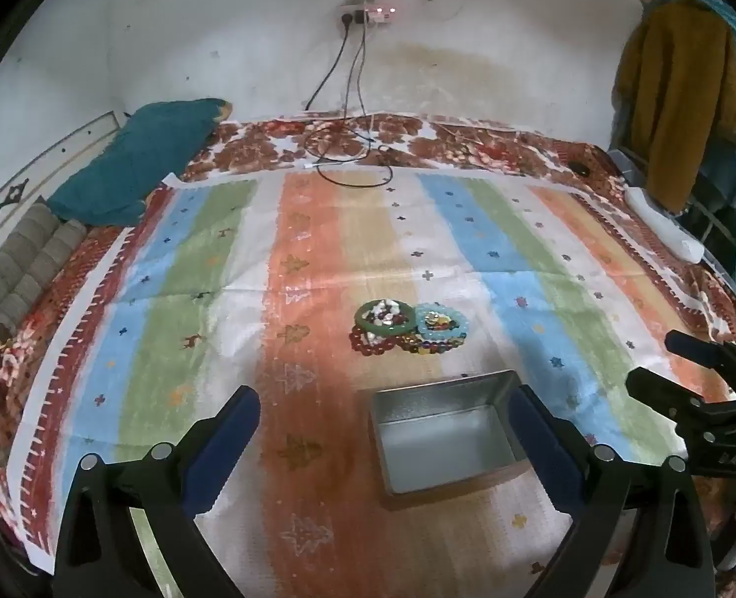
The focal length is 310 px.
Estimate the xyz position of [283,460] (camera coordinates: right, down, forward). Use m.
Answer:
(-0.081, 0.149, 0.248)

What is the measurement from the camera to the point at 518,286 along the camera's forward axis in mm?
444

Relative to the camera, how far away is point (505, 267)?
47.8cm

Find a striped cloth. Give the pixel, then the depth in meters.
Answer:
(330,255), 0.473 meters

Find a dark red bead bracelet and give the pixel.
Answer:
(367,348)

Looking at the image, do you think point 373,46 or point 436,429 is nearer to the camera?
point 436,429

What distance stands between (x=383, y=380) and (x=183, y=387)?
233 mm

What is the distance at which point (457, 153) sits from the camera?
85.0 centimetres

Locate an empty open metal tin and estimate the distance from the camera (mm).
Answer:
(443,441), 271 mm

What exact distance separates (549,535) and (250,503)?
0.917ft

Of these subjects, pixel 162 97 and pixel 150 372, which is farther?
pixel 162 97

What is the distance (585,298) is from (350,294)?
1.340ft

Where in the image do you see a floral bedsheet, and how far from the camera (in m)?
(260, 146), 0.784 m

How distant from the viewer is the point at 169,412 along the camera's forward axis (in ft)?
0.878

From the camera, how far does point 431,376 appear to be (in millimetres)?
334

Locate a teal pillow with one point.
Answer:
[136,161]

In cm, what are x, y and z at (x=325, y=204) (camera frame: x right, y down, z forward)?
(-8.7, -18.9, 58.5)

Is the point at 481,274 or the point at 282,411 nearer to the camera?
the point at 282,411

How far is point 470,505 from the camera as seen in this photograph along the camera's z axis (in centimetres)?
22.1

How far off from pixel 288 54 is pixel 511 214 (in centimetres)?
87.4

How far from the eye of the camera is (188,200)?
1.981ft

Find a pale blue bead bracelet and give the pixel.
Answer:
[443, 323]

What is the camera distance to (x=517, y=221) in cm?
60.6
